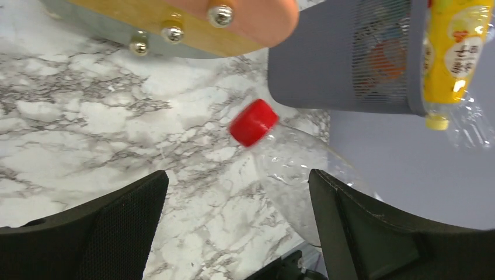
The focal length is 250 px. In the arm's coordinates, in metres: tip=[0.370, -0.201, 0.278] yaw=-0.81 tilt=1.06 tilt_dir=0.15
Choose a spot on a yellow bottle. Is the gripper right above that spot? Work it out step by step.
Yellow bottle: at (459, 17)
Spot straight below the gripper: (98, 145)
Error right in the picture ≈ 0.331 m
Error up in the picture ≈ 0.168 m
Picture right, in the arm's axes = (cos(yaw), sin(yaw)) = (cos(-0.81), sin(-0.81)) = (0.689, -0.724)
Picture up, in the arm's axes = (-sin(yaw), cos(yaw)) = (0.724, 0.689)
Move = error right × picture right + error up × picture up = 0.331 × (0.689, -0.724) + 0.168 × (0.724, 0.689) = (0.350, -0.124) m
New position = tip + move = (0.370, -0.201) + (0.350, -0.124) = (0.720, -0.325) m
Length of the move = √(0.350² + (-0.124)²) = 0.371 m
Lined up (within 0.02 m)? 0.371 ≥ 0.02, so no
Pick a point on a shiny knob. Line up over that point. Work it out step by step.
Shiny knob: at (220, 13)
Spot straight below the gripper: (98, 145)
Error right in the picture ≈ 0.031 m
Error up in the picture ≈ 0.117 m
Picture right, in the arm's axes = (cos(yaw), sin(yaw)) = (cos(-0.81), sin(-0.81)) = (0.689, -0.724)
Picture up, in the arm's axes = (-sin(yaw), cos(yaw)) = (0.724, 0.689)
Move = error right × picture right + error up × picture up = 0.031 × (0.689, -0.724) + 0.117 × (0.724, 0.689) = (0.106, 0.058) m
New position = tip + move = (0.370, -0.201) + (0.106, 0.058) = (0.476, -0.143) m
Length of the move = √(0.106² + 0.058²) = 0.121 m
Lined up already (within 0.02 m)? 0.121 ≥ 0.02, so no
